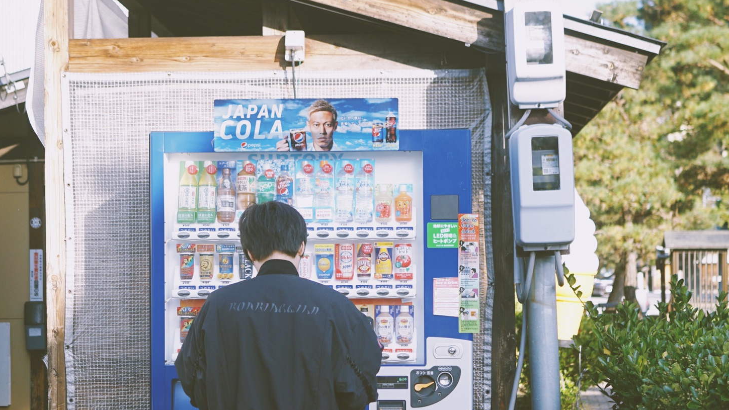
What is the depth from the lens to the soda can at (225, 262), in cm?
351.0
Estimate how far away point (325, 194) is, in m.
3.57
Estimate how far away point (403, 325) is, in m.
3.57
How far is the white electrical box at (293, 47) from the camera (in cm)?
381.8
